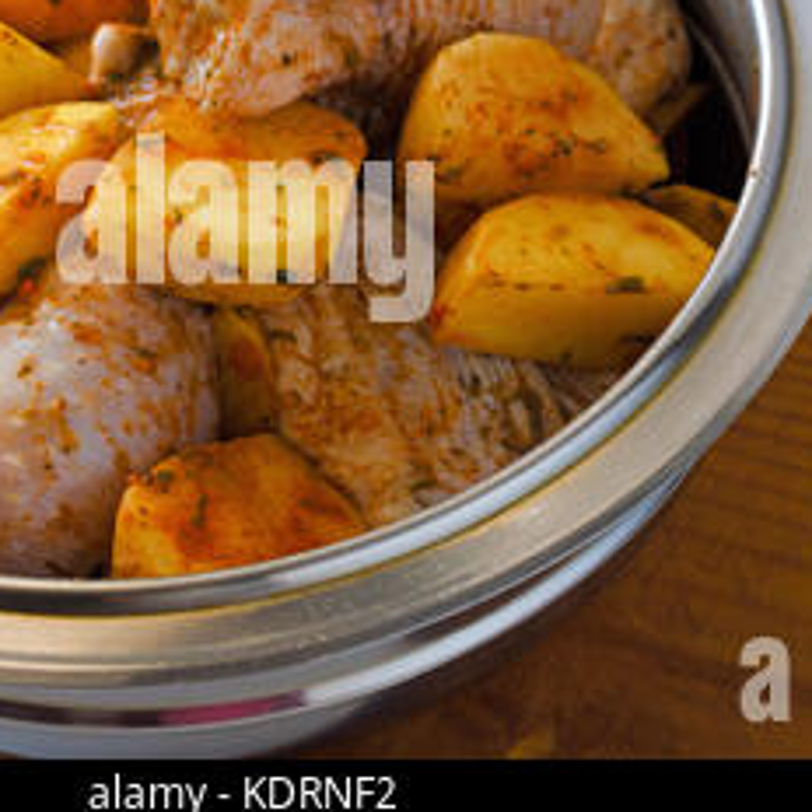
Question: Measure the potato wedge located at (568, 281) to pixel (190, 299), straight line.
Answer: 6.8 centimetres

Question: Measure pixel (652, 285) to the wooden cutting board located at (705, 568), straight line.
Answer: 8.6 centimetres

Question: Measure pixel (215, 316) to pixel (369, 362), straight line.
Answer: 2.9 centimetres

Question: From the camera, how far is the potato wedge located at (568, 281)?
Answer: 43.7 centimetres

Question: how far away is the wooden cutting board from the camera in this shot
Answer: 50.0 centimetres

Question: Camera-to-pixel (215, 316) range?
Answer: 45.2 centimetres

Question: What's the distance to pixel (369, 362) from the camera position?
Answer: 44.8 centimetres

